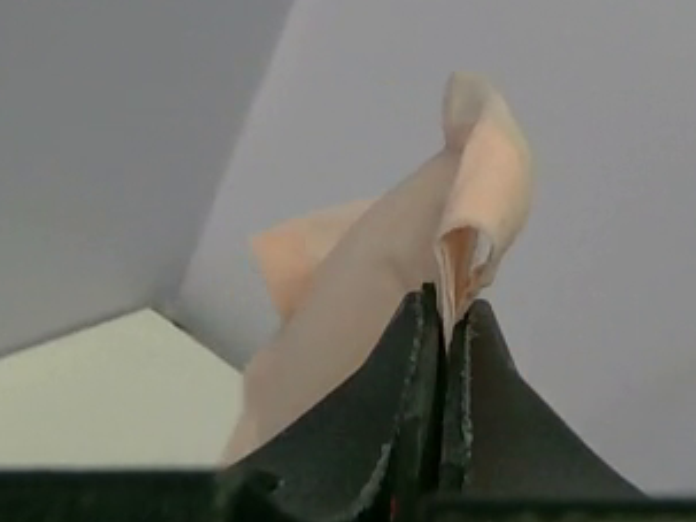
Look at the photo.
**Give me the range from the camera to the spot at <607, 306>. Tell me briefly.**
Approximately 30.0 inches.

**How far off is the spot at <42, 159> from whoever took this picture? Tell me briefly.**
The spot at <42, 159> sits about 27.9 inches away.

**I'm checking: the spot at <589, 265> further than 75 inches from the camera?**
No.

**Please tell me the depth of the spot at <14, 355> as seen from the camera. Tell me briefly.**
The depth is 32.0 inches.

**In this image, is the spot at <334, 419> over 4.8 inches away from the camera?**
No.

